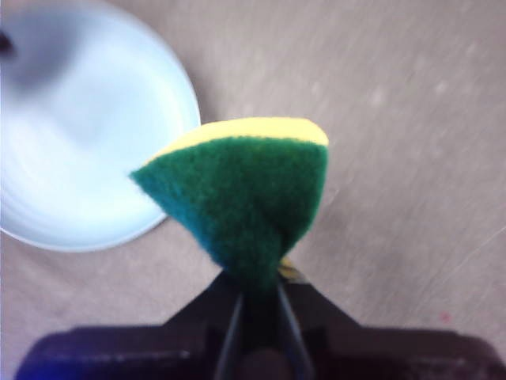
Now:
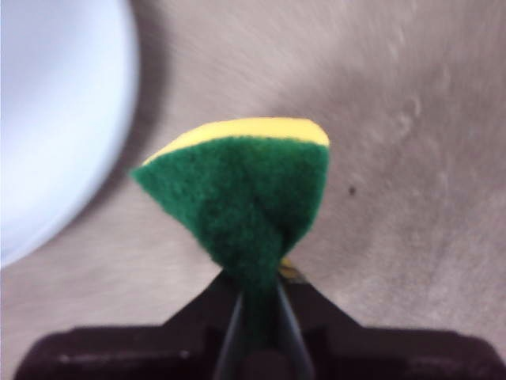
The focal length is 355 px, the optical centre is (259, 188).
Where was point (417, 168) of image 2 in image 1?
[339, 221]
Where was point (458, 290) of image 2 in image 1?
[362, 289]
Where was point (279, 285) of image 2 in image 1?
on the gripper
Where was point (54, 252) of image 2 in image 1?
[138, 248]
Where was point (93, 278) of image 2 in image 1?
[158, 265]
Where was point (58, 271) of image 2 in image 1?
[138, 259]
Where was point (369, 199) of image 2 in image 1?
[314, 235]
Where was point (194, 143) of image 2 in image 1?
moved
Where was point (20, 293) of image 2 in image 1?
[113, 270]
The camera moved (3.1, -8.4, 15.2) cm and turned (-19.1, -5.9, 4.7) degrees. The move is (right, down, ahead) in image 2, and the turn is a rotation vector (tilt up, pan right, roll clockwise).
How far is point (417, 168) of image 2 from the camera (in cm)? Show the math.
Same point in image 1: (339, 221)
Lens distortion: small
Without the rotation = (339, 221) rotated by (19.1, 5.9, -4.7) degrees = (379, 91)
Parallax in y = 91 - 168 = -77 px
Pixels from centre = 91 - 188 = -97 px
Depth = (focal length * move down - pixels from centre * move ahead) / parallax = (355 * (-8.4) - (-97) * 15.2) / (-77) = (-2982 - (-1474.4)) / (-77) = -1507.6 / (-77) = 19.6 cm
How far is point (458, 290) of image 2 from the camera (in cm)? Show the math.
Same point in image 1: (362, 289)
Lens distortion: small
Without the rotation = (362, 289) rotated by (19.1, 5.9, -4.7) degrees = (402, 159)
Parallax in y = 159 - 290 = -131 px
Pixels from centre = 159 - 188 = -29 px
Depth = (focal length * move down - pixels from centre * move ahead) / parallax = (355 * (-8.4) - (-29) * 15.2) / (-131) = (-2982 - (-440.8)) / (-131) = -2541.2 / (-131) = 19.4 cm
